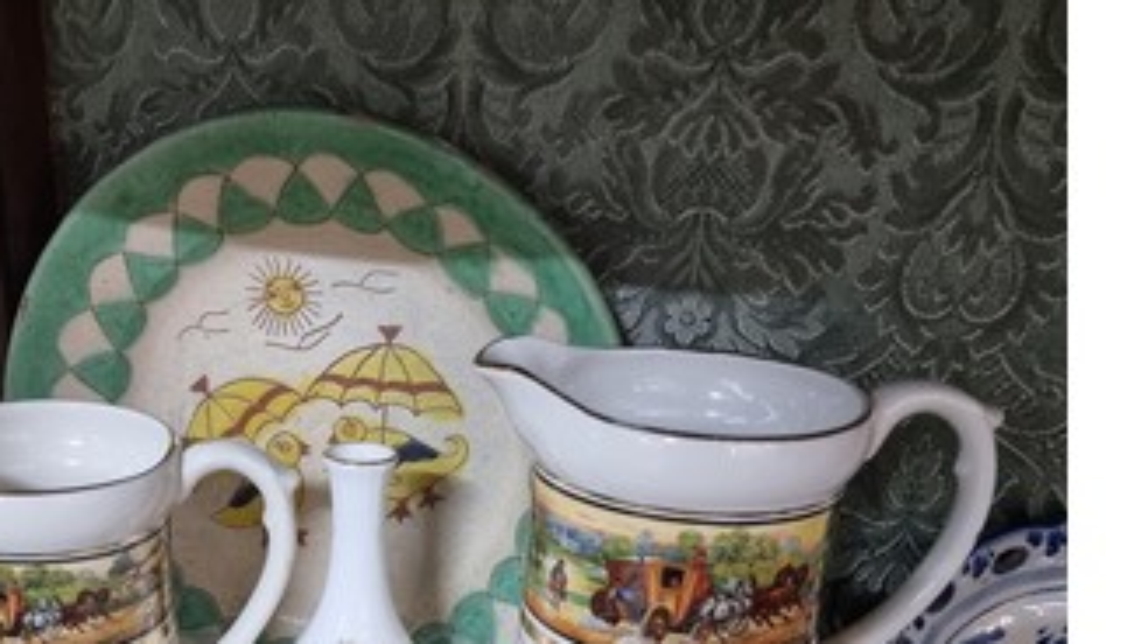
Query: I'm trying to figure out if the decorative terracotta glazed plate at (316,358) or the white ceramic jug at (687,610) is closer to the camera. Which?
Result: Going with the white ceramic jug.
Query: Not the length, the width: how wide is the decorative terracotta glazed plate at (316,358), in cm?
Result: Just about 22.2 centimetres.
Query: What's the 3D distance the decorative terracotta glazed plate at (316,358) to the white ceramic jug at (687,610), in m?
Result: ~0.198 metres
